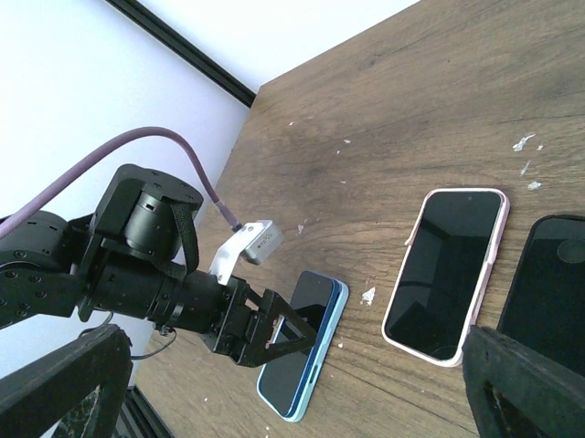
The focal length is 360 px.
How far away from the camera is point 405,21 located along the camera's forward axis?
0.53m

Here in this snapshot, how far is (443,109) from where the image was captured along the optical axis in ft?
1.29

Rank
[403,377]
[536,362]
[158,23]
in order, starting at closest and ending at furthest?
[536,362]
[403,377]
[158,23]

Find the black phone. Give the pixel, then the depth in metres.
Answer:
(547, 283), 0.241 metres

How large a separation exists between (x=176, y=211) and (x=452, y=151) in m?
0.28

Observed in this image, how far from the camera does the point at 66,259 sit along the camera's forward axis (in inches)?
10.54

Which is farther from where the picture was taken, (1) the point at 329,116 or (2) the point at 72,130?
(2) the point at 72,130

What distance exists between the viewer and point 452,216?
0.32m

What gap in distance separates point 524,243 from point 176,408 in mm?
512

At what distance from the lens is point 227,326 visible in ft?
0.99

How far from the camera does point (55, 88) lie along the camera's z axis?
0.67 m

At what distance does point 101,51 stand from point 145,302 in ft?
2.13

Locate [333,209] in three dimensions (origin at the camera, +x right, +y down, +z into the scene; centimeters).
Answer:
(5.5, -1.2, 46.3)

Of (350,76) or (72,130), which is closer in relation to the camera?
(350,76)

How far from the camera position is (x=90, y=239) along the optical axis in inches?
10.59

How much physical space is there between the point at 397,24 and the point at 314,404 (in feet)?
1.76

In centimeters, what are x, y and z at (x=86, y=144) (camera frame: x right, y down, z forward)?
(-40.4, -14.7, 70.0)

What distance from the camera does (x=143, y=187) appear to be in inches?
10.66

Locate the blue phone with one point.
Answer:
(303, 356)
